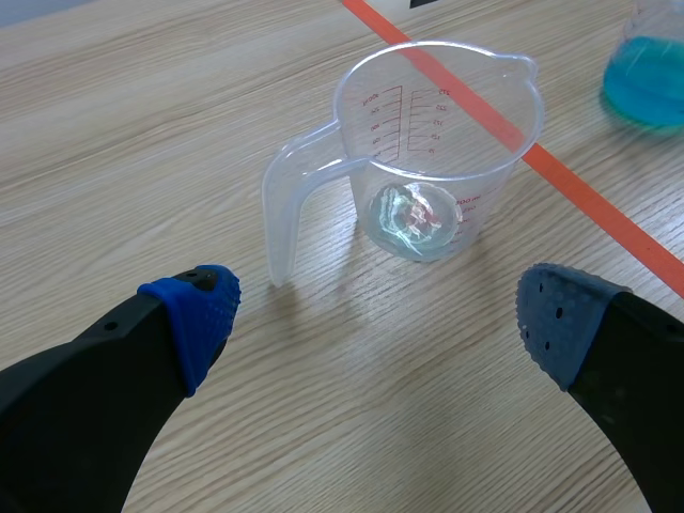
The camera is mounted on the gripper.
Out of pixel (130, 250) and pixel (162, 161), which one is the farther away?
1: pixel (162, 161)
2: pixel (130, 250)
1
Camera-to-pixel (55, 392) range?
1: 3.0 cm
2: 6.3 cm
2
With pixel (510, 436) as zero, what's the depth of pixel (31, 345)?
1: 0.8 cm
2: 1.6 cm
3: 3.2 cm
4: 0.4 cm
3
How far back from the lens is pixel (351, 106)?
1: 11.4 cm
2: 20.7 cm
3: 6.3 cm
2
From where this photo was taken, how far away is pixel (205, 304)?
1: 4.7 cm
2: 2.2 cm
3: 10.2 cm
3
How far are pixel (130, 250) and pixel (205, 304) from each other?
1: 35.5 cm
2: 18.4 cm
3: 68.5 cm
2
